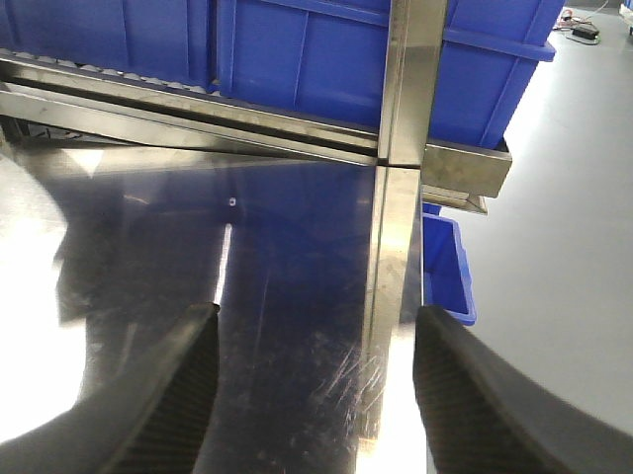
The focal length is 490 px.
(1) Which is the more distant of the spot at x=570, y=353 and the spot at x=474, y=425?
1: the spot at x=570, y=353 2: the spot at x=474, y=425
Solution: 1
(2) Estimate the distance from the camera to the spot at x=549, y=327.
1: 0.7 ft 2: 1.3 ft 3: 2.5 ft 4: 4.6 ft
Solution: 4
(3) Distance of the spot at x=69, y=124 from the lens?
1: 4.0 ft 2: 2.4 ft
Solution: 2
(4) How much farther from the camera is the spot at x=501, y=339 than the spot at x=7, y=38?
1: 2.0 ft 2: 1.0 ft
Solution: 1
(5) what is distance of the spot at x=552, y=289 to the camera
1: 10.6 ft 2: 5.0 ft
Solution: 2
